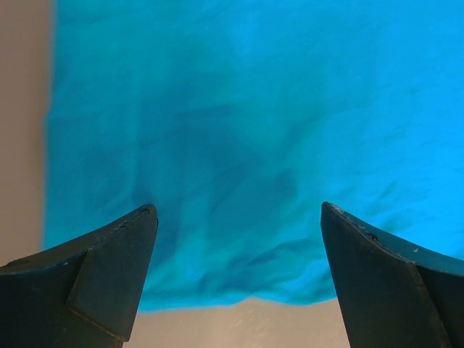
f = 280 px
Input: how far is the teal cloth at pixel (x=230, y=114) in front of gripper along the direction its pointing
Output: 4.0 centimeters
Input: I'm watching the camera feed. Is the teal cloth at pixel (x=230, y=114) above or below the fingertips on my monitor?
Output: above
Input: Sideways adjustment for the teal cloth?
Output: 0.4 centimeters left
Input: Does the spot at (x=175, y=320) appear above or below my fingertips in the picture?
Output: below
